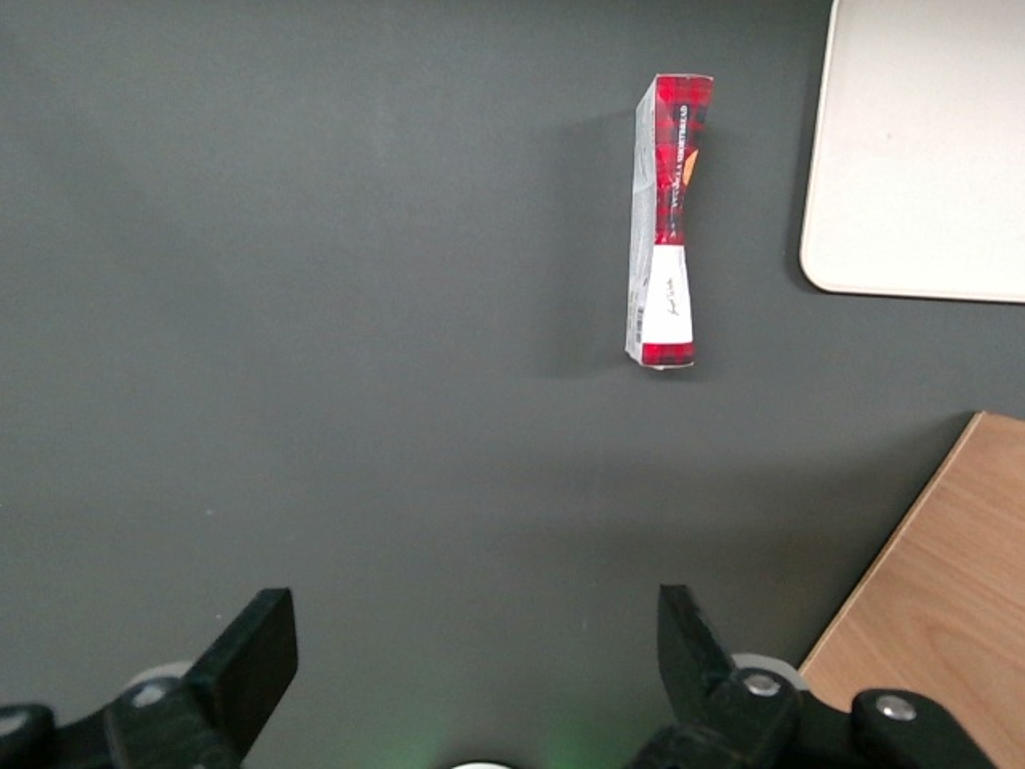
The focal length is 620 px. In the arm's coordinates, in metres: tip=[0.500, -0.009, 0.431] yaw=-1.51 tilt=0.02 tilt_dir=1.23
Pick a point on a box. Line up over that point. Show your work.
Box: at (675, 104)
Spot straight below the gripper: (509, 378)
Offset right in the image ≈ 0.122 m
Offset up in the image ≈ 0.209 m
Image right, in the arm's axes = (cos(yaw), sin(yaw)) = (cos(-1.51), sin(-1.51)) = (0.061, -0.998)
Image up, in the arm's axes = (-sin(yaw), cos(yaw)) = (0.998, 0.061)
Move = offset right × image right + offset up × image up = 0.122 × (0.061, -0.998) + 0.209 × (0.998, 0.061) = (0.216, -0.109) m
Target = tip + move = (0.500, -0.009) + (0.216, -0.109) = (0.716, -0.118) m
Length of the move = √(0.216² + (-0.109)²) = 0.242 m
Lined up before the move (within 0.02 m)? 0.242 ≥ 0.02, so no
